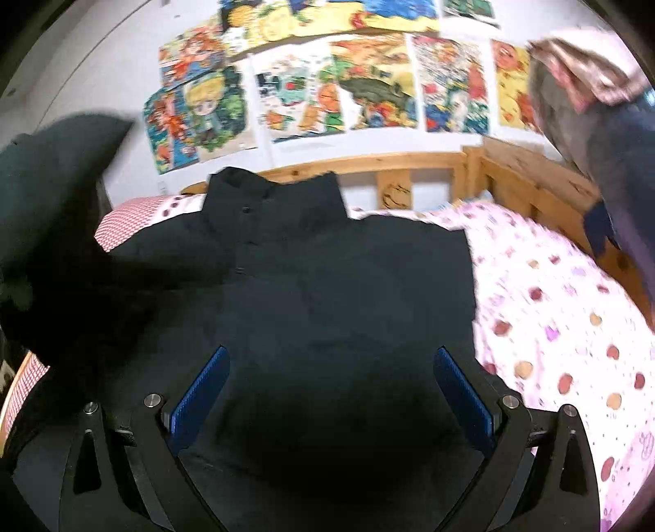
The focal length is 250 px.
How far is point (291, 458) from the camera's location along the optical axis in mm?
138

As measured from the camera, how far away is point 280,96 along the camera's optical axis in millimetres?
694

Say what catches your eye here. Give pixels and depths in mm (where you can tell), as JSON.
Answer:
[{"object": "bed", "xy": [573, 327]}, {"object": "black jacket", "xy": [328, 287], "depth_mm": 266}, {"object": "wooden headboard", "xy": [409, 164], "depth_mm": 762}]

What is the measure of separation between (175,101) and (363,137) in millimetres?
772

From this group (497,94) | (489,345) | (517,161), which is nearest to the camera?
(489,345)

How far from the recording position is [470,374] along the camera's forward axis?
8.0 centimetres

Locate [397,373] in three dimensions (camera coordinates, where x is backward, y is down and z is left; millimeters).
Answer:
(-182, 77, -53)

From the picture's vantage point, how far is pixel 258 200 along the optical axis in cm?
36.5

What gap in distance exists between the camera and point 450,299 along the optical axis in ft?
0.69

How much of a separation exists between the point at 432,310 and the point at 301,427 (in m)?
0.14

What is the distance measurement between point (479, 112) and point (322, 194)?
78.1 centimetres

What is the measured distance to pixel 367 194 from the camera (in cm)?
87.8

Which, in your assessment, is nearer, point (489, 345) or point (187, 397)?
point (187, 397)

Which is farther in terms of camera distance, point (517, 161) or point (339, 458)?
point (517, 161)

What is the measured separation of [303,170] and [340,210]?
1.751 ft

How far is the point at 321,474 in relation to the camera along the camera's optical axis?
0.421ft

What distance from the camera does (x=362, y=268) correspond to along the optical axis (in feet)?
0.86

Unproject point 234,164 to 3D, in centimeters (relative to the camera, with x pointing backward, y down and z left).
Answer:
(-85.8, -42.9, 37.0)
